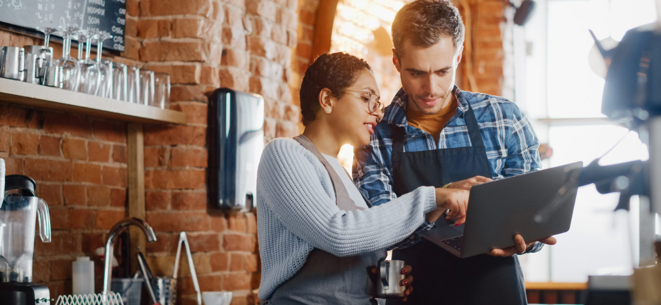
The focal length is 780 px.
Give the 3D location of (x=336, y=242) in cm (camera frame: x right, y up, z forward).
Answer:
(1, -19, 168)

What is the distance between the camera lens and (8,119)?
8.42 feet

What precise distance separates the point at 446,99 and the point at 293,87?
147 centimetres

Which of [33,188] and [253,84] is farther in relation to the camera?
[253,84]

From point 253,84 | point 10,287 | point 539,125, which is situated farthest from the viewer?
point 539,125

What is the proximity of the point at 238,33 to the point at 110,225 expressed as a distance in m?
0.92

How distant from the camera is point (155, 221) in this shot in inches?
119

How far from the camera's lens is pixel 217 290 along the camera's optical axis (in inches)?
119

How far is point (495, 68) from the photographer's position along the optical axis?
6.27 m

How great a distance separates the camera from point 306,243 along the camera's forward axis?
69.0 inches

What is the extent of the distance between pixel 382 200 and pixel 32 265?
3.97ft

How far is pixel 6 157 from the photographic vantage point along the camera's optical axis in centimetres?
255

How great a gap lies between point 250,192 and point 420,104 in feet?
3.67

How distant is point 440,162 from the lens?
86.9 inches

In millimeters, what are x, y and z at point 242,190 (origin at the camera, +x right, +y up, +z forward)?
(-348, -150, 3087)

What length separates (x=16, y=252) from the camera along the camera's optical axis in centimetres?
241

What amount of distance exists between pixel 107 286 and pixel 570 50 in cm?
603

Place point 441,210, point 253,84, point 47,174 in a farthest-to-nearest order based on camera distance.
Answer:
point 253,84, point 47,174, point 441,210

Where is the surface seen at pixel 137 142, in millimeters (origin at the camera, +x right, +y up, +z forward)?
(-744, 39, 3028)

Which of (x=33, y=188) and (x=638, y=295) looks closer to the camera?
(x=638, y=295)

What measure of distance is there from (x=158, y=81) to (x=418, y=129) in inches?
45.6

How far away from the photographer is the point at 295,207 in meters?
1.70

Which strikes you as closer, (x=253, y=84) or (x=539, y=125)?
(x=253, y=84)
